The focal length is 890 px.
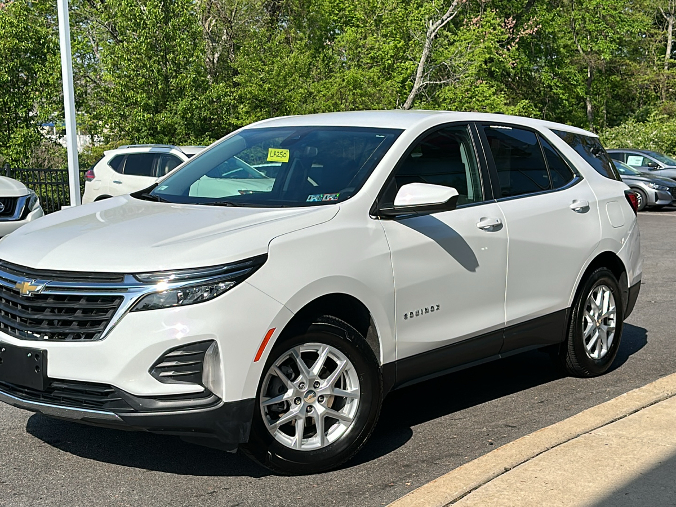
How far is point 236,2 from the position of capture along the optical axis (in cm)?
3492

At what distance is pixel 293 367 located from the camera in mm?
4215

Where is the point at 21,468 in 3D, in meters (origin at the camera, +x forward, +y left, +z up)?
(4.37, 1.57, -1.07)

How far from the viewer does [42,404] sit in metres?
3.98

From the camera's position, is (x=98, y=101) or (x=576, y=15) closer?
(x=98, y=101)

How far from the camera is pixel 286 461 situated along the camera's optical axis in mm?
4175

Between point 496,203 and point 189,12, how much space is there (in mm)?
26287

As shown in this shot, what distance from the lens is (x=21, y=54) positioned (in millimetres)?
22693

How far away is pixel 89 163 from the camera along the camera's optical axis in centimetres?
2731

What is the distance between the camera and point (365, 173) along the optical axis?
4.75 metres

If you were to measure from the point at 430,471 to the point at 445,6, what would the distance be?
112ft

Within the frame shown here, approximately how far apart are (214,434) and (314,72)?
32127 millimetres

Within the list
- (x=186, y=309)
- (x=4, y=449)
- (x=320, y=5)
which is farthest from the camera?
(x=320, y=5)

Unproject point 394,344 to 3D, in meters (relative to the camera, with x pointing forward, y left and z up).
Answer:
(4.60, -0.29, -0.47)

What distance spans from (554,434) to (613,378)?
185 centimetres

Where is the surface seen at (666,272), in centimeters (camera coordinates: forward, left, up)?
(1158, -426, -25)

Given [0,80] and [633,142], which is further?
[633,142]

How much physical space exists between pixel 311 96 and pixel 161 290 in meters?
29.0

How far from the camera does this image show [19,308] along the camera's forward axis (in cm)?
406

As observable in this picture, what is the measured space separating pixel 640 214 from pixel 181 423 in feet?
66.7

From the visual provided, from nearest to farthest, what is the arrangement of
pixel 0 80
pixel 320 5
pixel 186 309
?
1. pixel 186 309
2. pixel 0 80
3. pixel 320 5

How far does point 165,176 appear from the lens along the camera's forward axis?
5743 mm

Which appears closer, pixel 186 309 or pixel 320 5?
pixel 186 309
